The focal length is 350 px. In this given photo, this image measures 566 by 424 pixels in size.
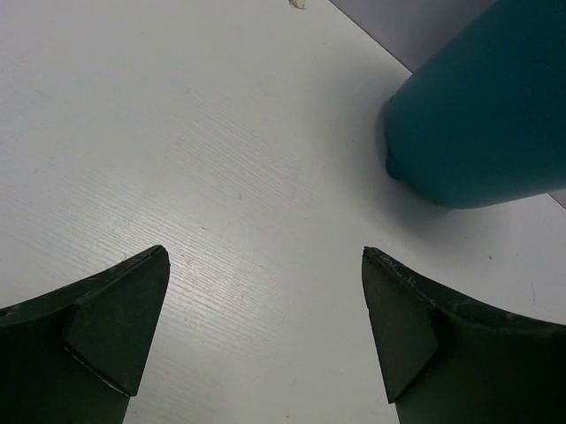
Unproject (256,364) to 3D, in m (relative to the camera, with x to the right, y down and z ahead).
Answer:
(-0.019, 0.138, 0.321)

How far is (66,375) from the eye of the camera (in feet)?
0.258

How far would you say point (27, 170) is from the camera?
0.280m

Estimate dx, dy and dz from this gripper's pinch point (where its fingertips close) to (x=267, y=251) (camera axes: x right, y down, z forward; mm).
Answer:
(-4, 20, 207)

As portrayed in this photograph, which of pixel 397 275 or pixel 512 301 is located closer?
pixel 397 275

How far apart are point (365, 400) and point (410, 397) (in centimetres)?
31.0

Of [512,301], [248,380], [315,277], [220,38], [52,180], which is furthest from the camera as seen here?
[512,301]

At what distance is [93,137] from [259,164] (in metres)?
0.163

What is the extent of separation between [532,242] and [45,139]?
70.8 cm

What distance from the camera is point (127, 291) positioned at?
10.9 centimetres

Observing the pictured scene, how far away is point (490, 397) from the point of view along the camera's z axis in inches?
2.47

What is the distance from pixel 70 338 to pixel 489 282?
56.2cm

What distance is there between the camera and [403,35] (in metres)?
0.512

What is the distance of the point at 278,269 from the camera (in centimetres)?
35.7

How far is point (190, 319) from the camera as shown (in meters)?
0.306

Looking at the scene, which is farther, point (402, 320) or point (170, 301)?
point (170, 301)

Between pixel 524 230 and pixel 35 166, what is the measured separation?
69.4 centimetres

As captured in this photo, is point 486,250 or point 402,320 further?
point 486,250

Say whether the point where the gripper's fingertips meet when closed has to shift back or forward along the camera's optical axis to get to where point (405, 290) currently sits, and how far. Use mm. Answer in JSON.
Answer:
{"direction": "back", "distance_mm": 53}

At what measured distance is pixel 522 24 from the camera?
0.971 feet

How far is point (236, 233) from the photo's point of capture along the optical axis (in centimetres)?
34.7

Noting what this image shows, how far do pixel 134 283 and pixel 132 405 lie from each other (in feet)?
0.690

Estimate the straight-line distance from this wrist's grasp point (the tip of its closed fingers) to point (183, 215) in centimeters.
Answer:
19.7

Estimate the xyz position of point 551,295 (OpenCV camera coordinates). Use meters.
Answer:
(0.457, 0.133, 0.571)

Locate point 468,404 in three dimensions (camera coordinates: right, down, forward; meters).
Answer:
(0.039, 0.038, 0.070)

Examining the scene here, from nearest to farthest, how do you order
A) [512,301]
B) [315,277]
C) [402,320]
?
[402,320], [315,277], [512,301]

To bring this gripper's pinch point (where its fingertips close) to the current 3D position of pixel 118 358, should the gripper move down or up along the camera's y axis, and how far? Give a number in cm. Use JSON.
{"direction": "down", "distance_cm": 2.6}
